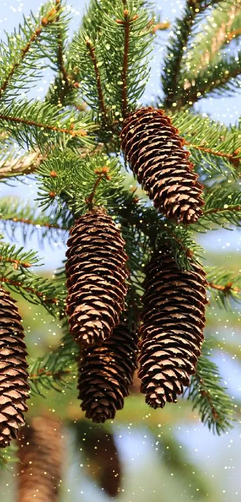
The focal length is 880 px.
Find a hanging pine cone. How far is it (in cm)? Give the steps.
Location: (170, 327)
Opposite edges: (162, 407), (170, 252)
Size in pixels = √((170 - 162)² + (407 - 252)²) = 155 px
True size ≈ 11.5 cm
Depth = focal length × true size / size in pixels = 880 × 11.5 / 155 = 65.3 cm
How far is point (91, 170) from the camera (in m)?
0.652
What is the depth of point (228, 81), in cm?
85.8
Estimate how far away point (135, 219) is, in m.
0.747
